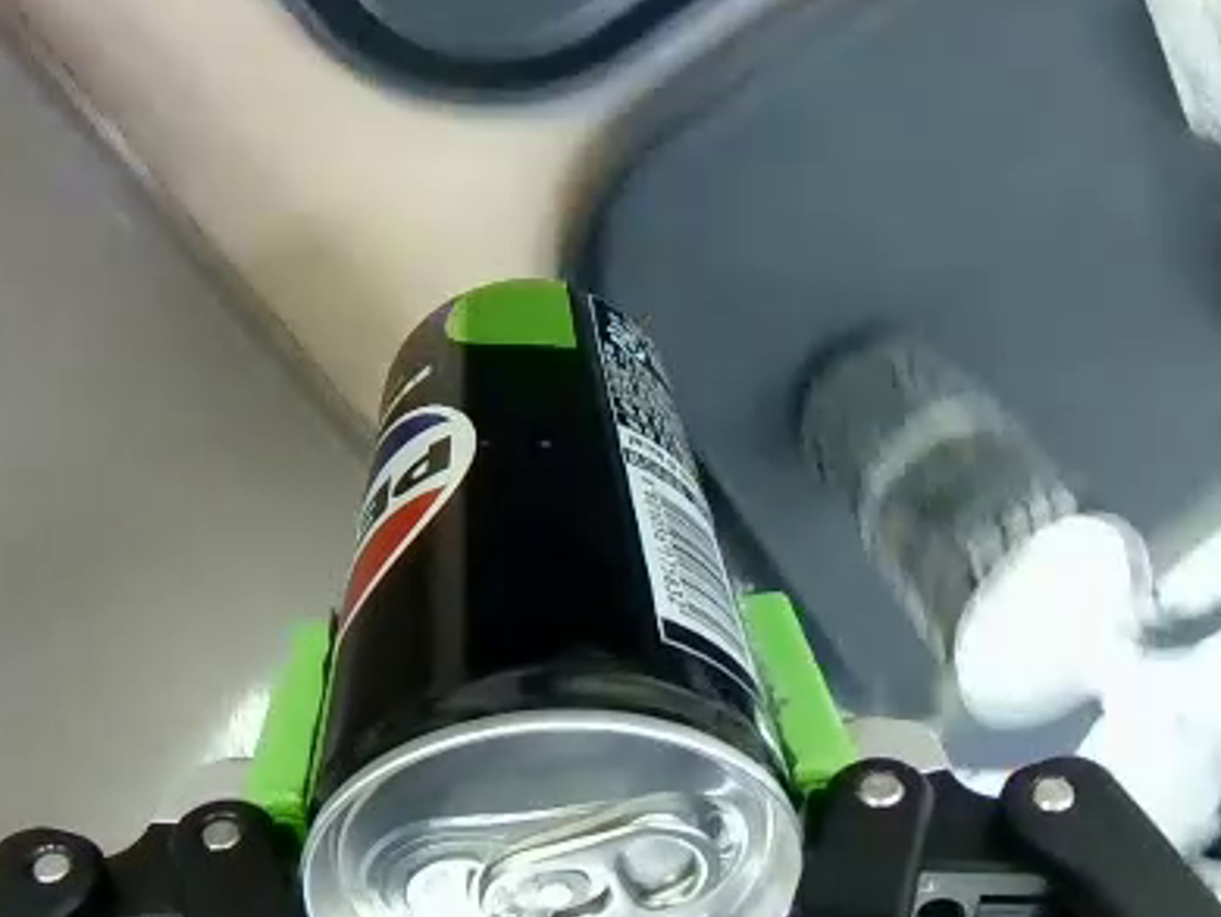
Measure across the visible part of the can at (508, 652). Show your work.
Physical span: about 4.4 cm
Opposite edges: (333, 652), (749, 652)
Span in pixels = 749 - 333 = 416 px
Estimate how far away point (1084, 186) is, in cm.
30.4
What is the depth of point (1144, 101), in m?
0.294
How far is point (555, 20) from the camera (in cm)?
27.5
